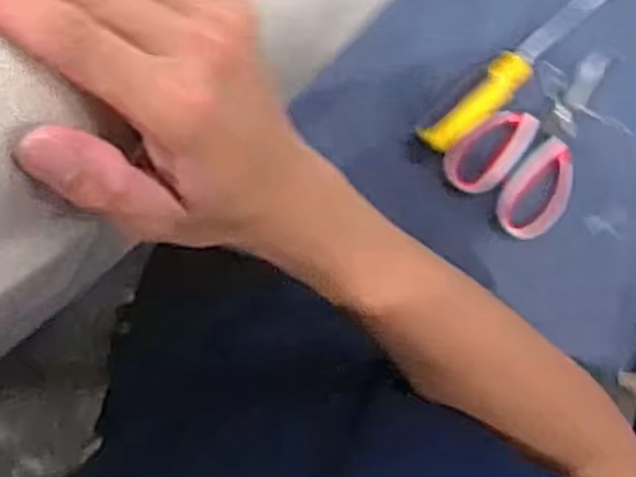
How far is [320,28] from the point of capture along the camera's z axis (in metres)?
0.46

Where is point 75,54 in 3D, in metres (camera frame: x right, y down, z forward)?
(-0.073, -0.057, 0.254)

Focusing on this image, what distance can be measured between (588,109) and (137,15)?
57.1 centimetres

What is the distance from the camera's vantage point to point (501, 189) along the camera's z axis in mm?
742

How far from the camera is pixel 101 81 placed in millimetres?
260

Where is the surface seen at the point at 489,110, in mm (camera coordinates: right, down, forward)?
(155, -116, 730)

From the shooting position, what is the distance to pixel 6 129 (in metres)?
0.25

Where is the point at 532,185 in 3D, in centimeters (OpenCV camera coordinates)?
(19.6, -4.9, 74.4)

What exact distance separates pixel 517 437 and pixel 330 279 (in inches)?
4.90

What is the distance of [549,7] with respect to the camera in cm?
78.2

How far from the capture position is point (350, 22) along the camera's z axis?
0.48 metres

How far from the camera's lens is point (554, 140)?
2.438 ft

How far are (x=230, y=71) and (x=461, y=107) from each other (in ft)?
1.52

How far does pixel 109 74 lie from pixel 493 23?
0.61m

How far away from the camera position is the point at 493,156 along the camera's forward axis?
2.429ft

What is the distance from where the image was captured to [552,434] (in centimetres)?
40.2
